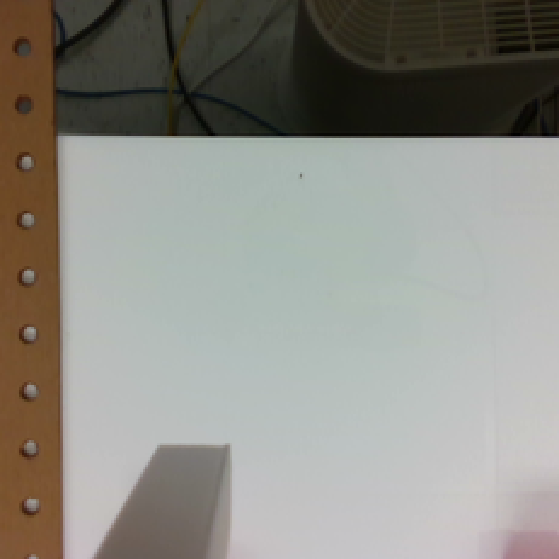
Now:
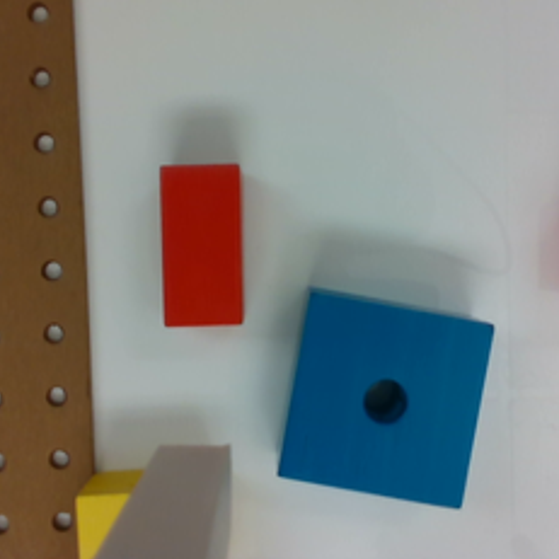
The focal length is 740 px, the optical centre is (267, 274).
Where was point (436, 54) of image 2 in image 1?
[380, 430]
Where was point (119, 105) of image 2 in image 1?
[98, 470]
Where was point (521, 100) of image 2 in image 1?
[454, 472]
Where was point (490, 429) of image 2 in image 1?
out of view
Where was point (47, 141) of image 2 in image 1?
[32, 502]
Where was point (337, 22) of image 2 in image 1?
[292, 400]
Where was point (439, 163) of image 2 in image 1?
[382, 526]
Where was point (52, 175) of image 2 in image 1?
[36, 535]
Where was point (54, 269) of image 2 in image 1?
out of view
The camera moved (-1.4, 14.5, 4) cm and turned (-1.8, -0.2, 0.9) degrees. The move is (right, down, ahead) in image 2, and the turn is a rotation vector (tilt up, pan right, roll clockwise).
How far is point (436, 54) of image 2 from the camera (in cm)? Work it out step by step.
In image 1: (380, 430)
Lens distortion: small
Without the rotation = (380, 430) rotated by (1.8, 0.2, -0.9) degrees = (384, 404)
Shift in y = 404 − 54 = 350 px
Pixels from centre = 404 − 274 = 130 px
Depth = (focal length × move down − pixels from centre × move ahead) / shift = (740 × 14.5 − 130 × 4) / 350 = (10730 − 520) / 350 = 10210 / 350 = 29.2 cm
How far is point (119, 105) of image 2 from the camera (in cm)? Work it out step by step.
In image 1: (98, 470)
Lens distortion: small
Without the rotation = (98, 470) rotated by (1.8, 0.2, -0.9) degrees = (105, 448)
Shift in y = 448 − 105 = 343 px
Pixels from centre = 448 − 274 = 174 px
Depth = (focal length × move down − pixels from centre × move ahead) / shift = (740 × 14.5 − 174 × 4) / 343 = (10730 − 696) / 343 = 10034 / 343 = 29.3 cm
